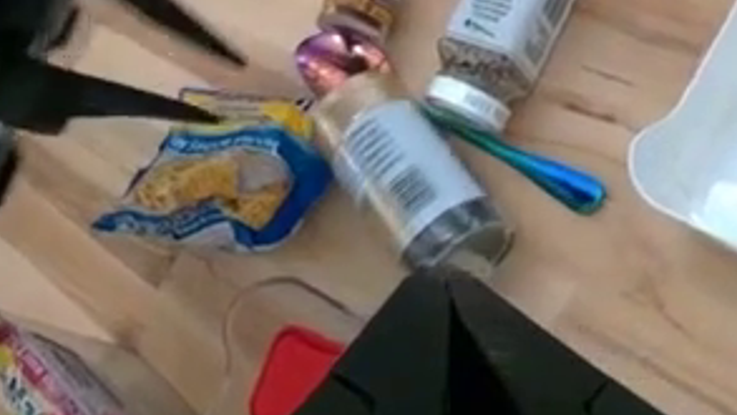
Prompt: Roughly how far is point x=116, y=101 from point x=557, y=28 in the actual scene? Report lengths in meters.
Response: 0.23m

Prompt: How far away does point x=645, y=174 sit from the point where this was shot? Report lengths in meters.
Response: About 0.33m from the camera.

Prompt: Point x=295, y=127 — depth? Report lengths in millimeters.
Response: About 443mm.

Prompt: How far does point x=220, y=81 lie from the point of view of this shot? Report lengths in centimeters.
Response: 54cm.

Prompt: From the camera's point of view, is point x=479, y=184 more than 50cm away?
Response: no

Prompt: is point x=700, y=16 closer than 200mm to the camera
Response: no

